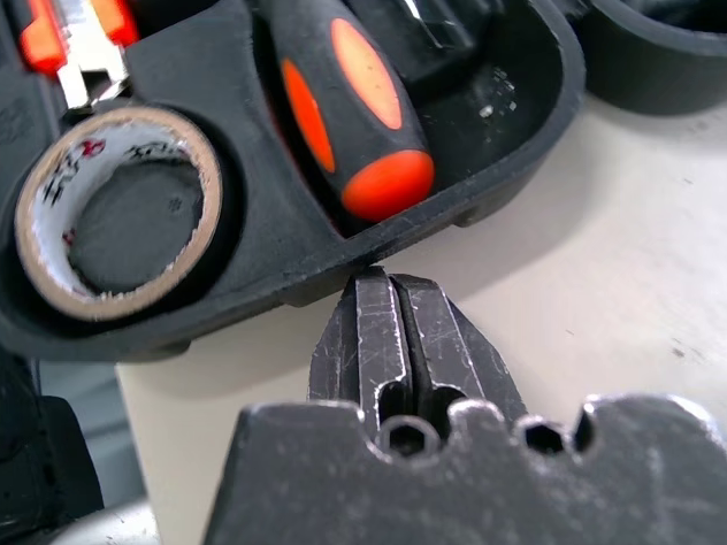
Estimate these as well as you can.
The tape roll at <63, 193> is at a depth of 11.5 cm.
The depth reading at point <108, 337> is 10.0 cm.
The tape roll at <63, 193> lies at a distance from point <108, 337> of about 4.3 cm.
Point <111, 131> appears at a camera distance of 11.6 cm.
